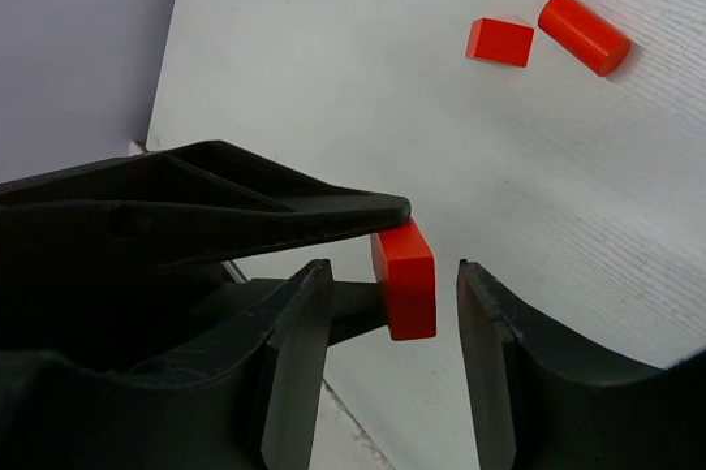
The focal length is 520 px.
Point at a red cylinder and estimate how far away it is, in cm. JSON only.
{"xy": [581, 31], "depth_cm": 28.3}
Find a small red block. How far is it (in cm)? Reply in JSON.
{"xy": [401, 254], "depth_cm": 13.8}
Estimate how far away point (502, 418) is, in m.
0.09
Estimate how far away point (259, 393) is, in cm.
7.9
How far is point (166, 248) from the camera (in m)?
0.13
